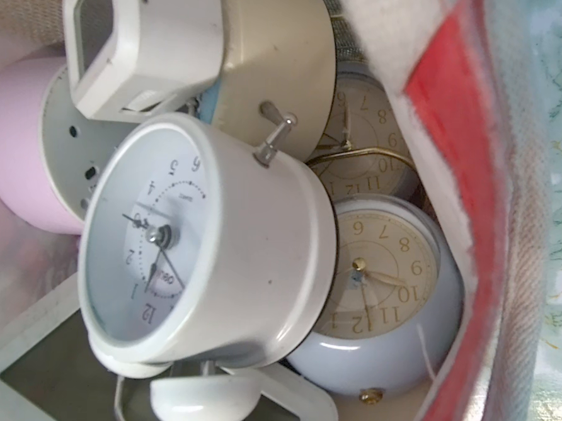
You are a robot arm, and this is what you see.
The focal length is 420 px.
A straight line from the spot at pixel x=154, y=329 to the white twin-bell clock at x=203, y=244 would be 32 mm long.
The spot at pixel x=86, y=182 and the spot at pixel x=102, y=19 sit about 73 mm from each other.
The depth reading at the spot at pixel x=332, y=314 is 168 mm.
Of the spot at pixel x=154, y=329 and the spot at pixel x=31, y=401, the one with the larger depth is the spot at pixel x=31, y=401.
